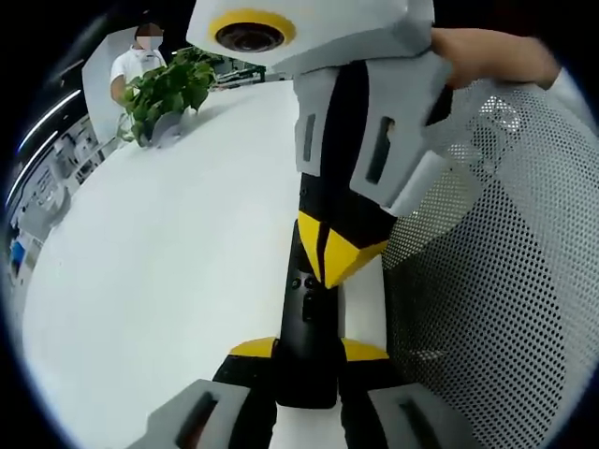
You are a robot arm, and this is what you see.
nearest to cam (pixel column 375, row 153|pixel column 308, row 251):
pixel column 375, row 153
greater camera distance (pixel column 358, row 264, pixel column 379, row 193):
pixel column 358, row 264
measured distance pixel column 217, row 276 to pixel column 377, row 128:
15.8 centimeters
